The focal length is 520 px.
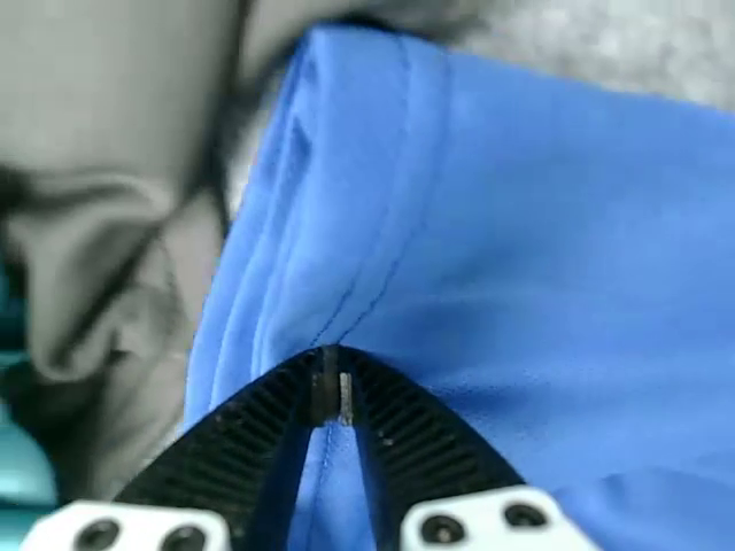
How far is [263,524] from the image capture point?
8.3cm

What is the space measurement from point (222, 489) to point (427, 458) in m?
0.034

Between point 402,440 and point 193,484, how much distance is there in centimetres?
3.5

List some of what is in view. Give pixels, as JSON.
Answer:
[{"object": "blue shirt", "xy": [551, 264]}]

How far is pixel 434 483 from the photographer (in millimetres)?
83

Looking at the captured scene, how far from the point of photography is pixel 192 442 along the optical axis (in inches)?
3.62

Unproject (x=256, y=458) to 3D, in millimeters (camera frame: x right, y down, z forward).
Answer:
(-16, 32, 88)

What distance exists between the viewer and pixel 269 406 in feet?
0.331

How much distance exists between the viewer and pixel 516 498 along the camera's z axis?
0.076 meters

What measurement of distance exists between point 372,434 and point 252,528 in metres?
0.027

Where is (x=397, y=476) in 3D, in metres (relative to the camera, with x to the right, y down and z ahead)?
(0.007, 0.033, 0.085)

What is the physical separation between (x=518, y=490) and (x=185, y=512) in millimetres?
48

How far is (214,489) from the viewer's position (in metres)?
0.082

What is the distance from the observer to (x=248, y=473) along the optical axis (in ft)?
0.279

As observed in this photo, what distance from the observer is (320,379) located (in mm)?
117
